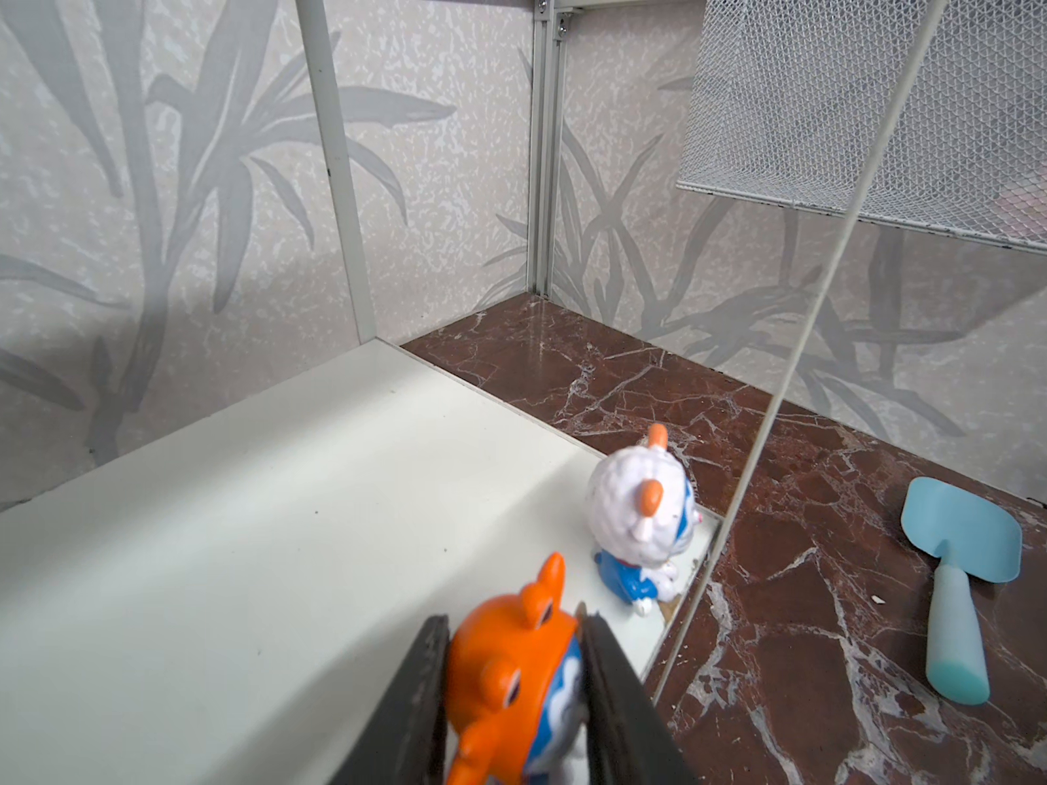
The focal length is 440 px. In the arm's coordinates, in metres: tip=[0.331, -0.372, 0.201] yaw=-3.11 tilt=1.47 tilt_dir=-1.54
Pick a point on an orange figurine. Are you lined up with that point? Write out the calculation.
Orange figurine: at (517, 679)
Spot straight below the gripper: (514, 645)
Offset right in the picture ≈ 0.001 m
Offset up in the picture ≈ -0.015 m
Picture right, in the arm's axes = (cos(yaw), sin(yaw)) = (cos(-3.11), sin(-3.11)) = (-1.000, -0.032)
Picture up, in the arm's axes = (-sin(yaw), cos(yaw)) = (0.032, -1.000)
Move = offset right × picture right + offset up × picture up = 0.001 × (-1.000, -0.032) + (-0.015) × (0.032, -1.000) = (-0.001, 0.015) m
New position = tip + move = (0.331, -0.372) + (-0.001, 0.015) = (0.330, -0.357) m
Length of the move = √((-0.001)² + 0.015²) = 0.015 m
Lined up (within 0.02 m)? 0.015 < 0.02, so yes
